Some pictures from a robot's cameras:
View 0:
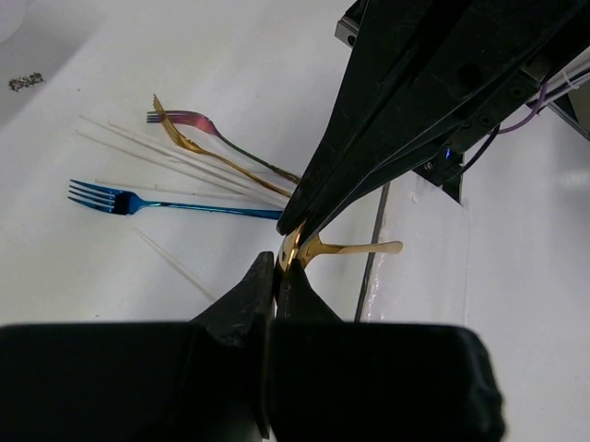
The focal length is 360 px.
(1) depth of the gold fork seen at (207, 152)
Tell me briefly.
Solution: Somewhere near 379 mm.
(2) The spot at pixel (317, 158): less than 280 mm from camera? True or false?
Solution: True
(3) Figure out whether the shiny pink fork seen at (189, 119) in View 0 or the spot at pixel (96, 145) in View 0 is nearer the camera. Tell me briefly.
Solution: It looks like the spot at pixel (96, 145) in View 0 is nearer.
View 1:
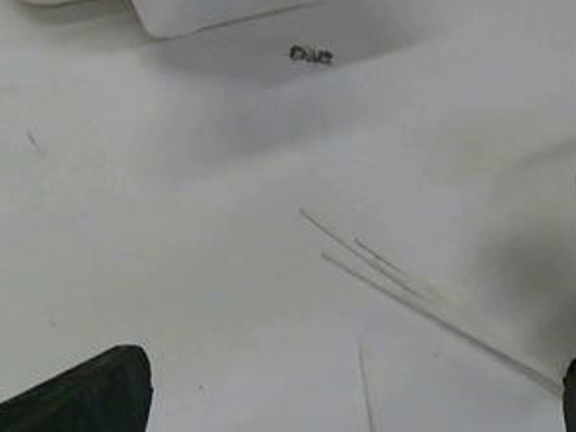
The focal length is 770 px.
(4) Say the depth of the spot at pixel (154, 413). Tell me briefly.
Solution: Around 364 mm.
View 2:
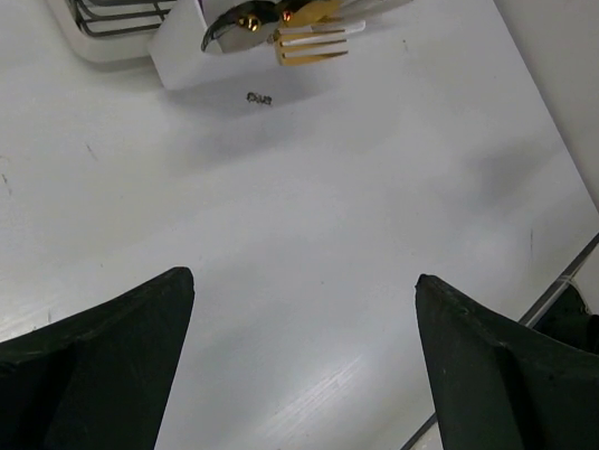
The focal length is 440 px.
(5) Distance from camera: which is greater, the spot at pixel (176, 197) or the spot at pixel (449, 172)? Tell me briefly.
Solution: The spot at pixel (449, 172) lies farther out.
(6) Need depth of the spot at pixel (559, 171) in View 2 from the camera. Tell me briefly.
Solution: The spot at pixel (559, 171) in View 2 sits about 727 mm away.
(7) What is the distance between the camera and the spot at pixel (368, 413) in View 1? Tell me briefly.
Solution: The depth is 397 mm.
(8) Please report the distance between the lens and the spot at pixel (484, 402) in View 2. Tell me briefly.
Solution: It's 85 mm away.
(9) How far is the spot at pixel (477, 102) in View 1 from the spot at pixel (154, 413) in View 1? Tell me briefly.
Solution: Somewhere around 299 mm.
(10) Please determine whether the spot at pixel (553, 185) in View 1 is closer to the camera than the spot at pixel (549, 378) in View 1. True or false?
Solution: False
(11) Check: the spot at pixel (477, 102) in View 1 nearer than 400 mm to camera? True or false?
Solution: False
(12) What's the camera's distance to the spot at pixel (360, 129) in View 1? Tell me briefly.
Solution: Depth: 477 mm.
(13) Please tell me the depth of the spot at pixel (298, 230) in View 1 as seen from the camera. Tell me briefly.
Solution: Maybe 432 mm.
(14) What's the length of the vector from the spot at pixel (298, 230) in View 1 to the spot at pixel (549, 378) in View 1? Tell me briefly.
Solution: About 175 mm.
